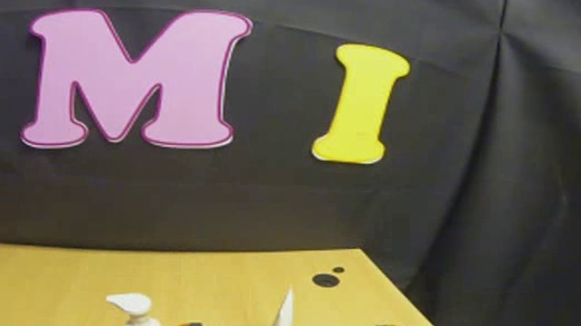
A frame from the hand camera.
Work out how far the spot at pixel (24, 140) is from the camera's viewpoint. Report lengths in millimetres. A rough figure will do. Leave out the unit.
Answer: 454
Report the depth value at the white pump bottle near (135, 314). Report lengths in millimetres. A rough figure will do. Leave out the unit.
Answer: 307
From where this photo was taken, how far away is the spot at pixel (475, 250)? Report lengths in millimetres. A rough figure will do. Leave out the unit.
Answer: 785
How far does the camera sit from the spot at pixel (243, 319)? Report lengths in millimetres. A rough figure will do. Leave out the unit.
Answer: 496
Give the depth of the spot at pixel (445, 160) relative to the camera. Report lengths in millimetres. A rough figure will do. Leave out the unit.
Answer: 759
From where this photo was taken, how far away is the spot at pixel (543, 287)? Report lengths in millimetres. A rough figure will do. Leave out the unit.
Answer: 617
